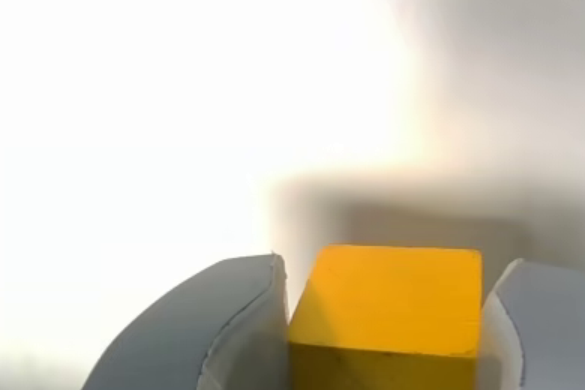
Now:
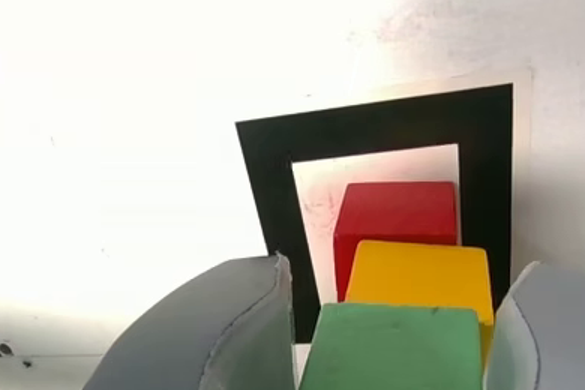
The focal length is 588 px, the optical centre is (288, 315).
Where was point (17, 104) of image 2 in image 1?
[17, 371]
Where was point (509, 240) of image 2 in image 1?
out of view
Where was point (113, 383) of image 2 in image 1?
on the gripper
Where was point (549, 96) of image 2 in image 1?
out of view
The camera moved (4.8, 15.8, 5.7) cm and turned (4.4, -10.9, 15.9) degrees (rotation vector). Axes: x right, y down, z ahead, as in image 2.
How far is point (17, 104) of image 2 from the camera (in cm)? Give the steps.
Match in image 1: (17, 371)
Lens distortion: small
With the camera's turn undone = (17, 371) rotated by (-4.4, 10.9, -15.9) degrees = (169, 466)
Shift in y = 466 - 104 = 362 px
Pixels from centre = 466 - 315 = 151 px
Depth = (focal length × move down - pixels from centre × move ahead) / shift = (588 × 15.8 - 151 × 5.7) / 362 = (9290.4 - 860.7) / 362 = 8429.7 / 362 = 23.3 cm
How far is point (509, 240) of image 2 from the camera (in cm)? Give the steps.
Match in image 1: out of view, so can't triangulate
Depth ≈ 22.4 cm
